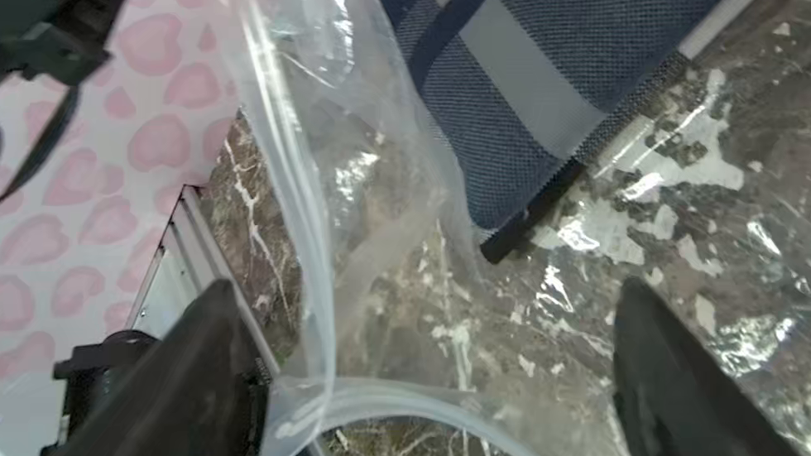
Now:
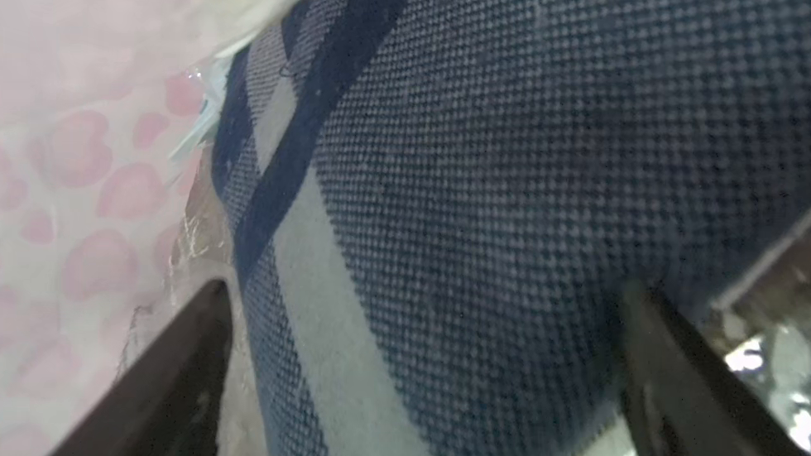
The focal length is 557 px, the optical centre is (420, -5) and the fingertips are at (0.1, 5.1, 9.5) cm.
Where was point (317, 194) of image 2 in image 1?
[499, 5]
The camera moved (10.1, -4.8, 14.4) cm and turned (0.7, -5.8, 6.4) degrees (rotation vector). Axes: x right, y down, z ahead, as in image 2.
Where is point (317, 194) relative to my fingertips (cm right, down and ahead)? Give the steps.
In image 1: (499, 5)
Lens distortion: small
Without the rotation = (499, 5) rotated by (-0.7, 5.8, -6.4) degrees = (558, 0)
Parallax in x = 558 - 317 = 241 px
Pixels from centre = 558 - 420 = 138 px
Depth = (focal length * move right - pixels from centre * move ahead) / parallax = (557 * 10.1 - 138 * 14.4) / 241 = (5625.7 - 1987.2) / 241 = 3638.5 / 241 = 15.1 cm
Right of the camera: about -2.8 cm
Down from the camera: about 5.0 cm
From the fingertips = (right, down, depth) - fingertips = (-2.8, 5.0, 15.1) - (0.1, 5.1, 9.5) = (-2.9, -0.1, 5.6) cm
Would closing now pinch that exact spot? no
